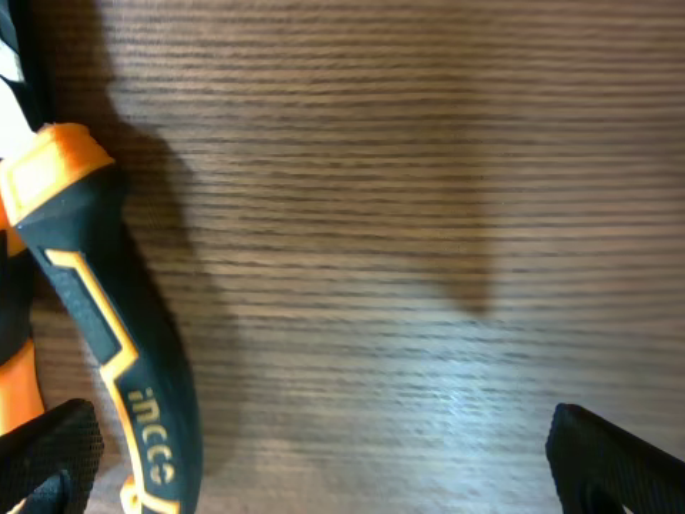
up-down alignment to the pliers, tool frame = 46 mm up
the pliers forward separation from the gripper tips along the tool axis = 13 mm
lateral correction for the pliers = 59 mm left
